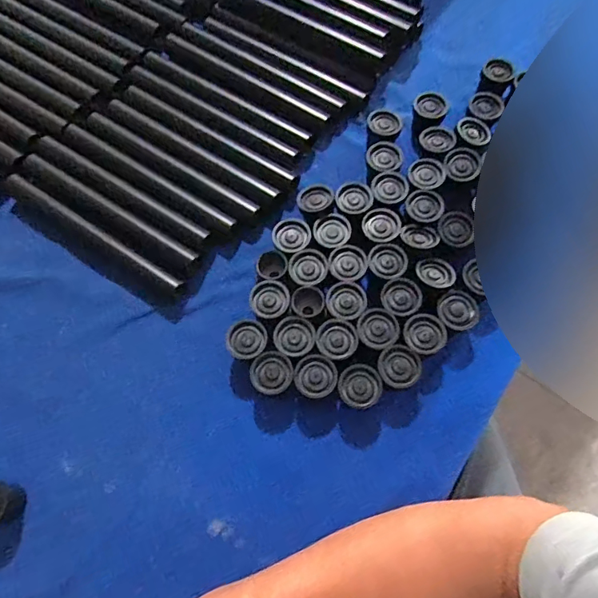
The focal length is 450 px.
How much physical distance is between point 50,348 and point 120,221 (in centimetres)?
13.6

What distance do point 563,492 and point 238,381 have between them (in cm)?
99.0

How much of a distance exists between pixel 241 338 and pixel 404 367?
13.8 cm

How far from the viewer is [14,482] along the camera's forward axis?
1.223 ft

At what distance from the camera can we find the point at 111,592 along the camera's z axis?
344 millimetres

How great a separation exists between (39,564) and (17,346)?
18.6 cm

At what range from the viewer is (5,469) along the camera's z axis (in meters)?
0.379

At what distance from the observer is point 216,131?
18.86 inches

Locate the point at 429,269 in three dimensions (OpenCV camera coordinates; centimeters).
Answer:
(11.6, -2.7, 40.0)

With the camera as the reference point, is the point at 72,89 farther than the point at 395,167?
Yes

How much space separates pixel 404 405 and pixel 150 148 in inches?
14.23

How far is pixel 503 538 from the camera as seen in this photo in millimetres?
286

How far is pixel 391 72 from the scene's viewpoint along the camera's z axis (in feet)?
1.644

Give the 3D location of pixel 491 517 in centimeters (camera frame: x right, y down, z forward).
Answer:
(12.6, 14.3, 29.6)

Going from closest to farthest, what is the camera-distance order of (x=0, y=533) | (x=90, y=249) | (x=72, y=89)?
1. (x=0, y=533)
2. (x=90, y=249)
3. (x=72, y=89)

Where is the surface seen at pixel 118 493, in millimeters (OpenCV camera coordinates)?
(-148, 160, 369)

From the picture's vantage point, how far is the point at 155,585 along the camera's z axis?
1.136 ft

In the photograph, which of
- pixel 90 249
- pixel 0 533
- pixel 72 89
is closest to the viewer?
pixel 0 533

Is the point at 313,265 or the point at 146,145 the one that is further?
the point at 146,145

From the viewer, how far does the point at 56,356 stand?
1.369 ft

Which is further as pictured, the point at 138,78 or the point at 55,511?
the point at 138,78

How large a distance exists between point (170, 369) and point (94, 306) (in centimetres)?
10.1

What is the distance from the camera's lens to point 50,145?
0.471m
